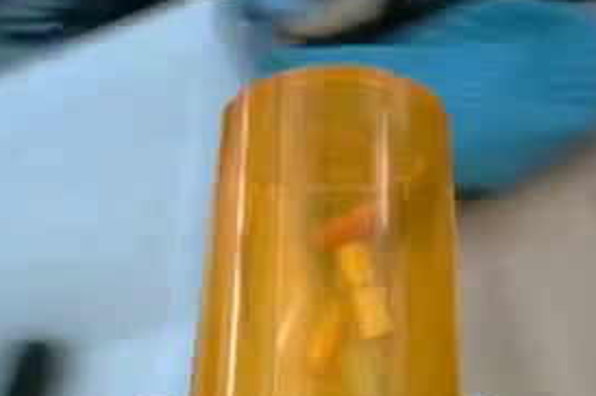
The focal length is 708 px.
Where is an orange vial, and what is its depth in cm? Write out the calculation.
Location: (340, 285)
Edge pixels: (203, 294), (457, 311)
Size in pixels = sqrt((457 - 203)^2 + (311 - 294)^2) = 255 px
Physical size ≈ 3.8 cm
Distance from the camera = focal length * physical size / size in pixels = 708 * 3.8 / 255 = 10.6 cm
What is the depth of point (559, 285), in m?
0.44
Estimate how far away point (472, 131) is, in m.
0.48
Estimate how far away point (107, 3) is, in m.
0.44
